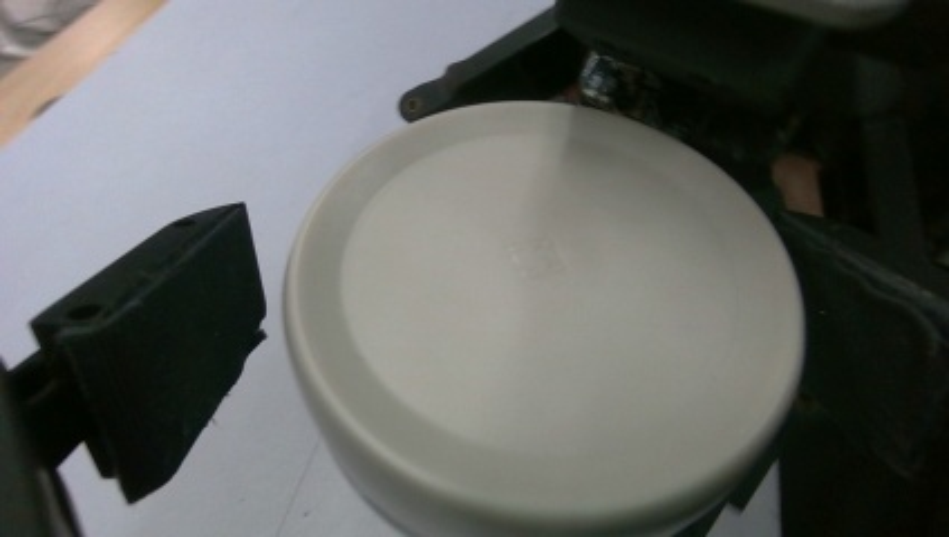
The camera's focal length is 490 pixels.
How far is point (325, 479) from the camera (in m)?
0.215
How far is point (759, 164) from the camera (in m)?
0.106
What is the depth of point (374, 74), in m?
0.365
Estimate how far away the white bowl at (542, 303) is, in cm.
7.2
